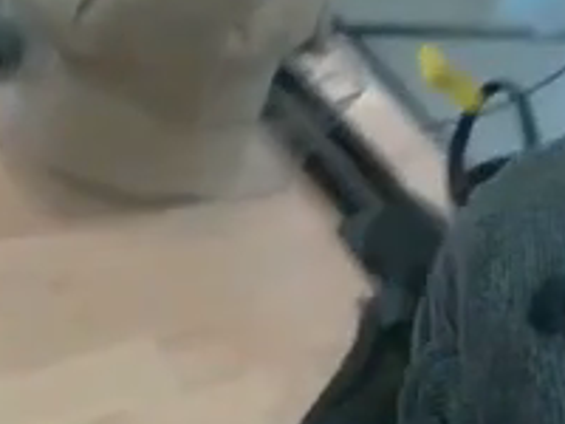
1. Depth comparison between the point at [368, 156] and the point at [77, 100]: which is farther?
point at [368, 156]
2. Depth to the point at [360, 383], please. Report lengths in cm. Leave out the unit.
44.0
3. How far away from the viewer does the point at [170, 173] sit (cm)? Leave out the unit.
65.8
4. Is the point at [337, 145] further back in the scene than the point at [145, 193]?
Yes
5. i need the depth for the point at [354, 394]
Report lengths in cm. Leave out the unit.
43.9
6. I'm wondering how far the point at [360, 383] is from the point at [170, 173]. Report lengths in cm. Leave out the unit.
27.0
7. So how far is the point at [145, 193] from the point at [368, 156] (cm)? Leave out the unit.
24.3
